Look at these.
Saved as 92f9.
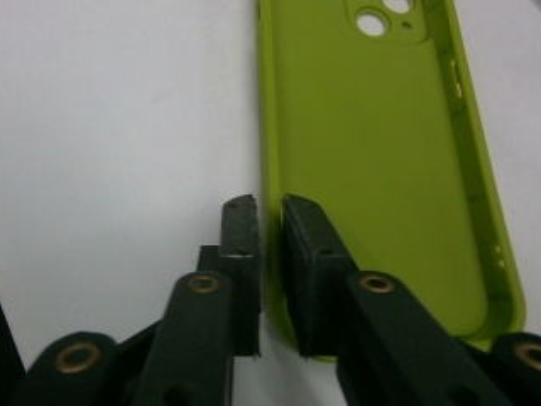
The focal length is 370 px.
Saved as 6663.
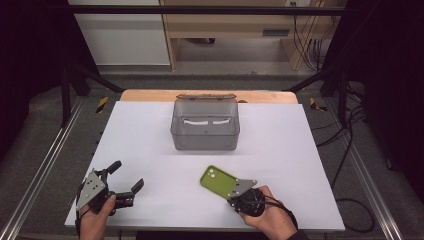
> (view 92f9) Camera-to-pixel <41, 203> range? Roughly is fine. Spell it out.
eleven centimetres
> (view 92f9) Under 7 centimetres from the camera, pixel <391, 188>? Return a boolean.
false
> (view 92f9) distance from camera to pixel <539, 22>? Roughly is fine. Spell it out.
seventeen centimetres
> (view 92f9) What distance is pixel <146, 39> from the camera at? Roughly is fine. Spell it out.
fourteen centimetres
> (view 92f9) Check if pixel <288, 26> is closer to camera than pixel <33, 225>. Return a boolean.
false
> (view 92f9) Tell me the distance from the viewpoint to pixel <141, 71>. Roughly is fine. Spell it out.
thirteen centimetres
